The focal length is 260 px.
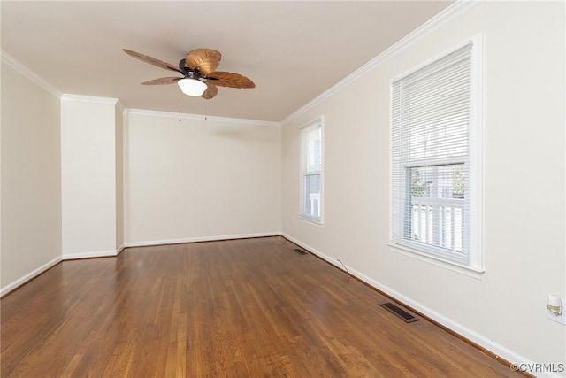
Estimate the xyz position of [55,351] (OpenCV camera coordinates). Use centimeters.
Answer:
(-159, 113, 180)

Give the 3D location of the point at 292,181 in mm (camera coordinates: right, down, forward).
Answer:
(185, -158, 5148)

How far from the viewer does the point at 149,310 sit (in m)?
2.37

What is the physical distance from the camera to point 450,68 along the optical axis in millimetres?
2041

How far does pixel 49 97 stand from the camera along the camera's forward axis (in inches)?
139

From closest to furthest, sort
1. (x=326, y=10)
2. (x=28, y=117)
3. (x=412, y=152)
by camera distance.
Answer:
(x=326, y=10), (x=412, y=152), (x=28, y=117)

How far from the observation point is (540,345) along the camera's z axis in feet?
4.94

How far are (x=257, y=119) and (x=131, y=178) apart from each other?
2.64 m

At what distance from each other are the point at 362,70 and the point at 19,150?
3988 millimetres

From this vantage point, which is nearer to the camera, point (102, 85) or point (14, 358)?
point (14, 358)

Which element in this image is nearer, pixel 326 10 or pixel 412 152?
pixel 326 10

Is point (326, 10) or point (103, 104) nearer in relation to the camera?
point (326, 10)

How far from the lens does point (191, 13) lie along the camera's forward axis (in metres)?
2.00

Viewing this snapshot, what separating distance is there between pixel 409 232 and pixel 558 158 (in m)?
1.21

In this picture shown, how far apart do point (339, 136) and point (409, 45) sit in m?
1.36

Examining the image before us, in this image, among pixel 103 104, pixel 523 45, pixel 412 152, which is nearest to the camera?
pixel 523 45

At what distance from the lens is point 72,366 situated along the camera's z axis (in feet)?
5.43

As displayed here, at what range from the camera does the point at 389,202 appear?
2.62m

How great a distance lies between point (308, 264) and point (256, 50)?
2.79 meters

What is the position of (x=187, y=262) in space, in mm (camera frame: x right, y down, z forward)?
(-1415, 1083, 3818)

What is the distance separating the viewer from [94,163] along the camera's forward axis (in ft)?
13.1

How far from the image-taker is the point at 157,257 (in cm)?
409

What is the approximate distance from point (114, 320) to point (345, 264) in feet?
8.32
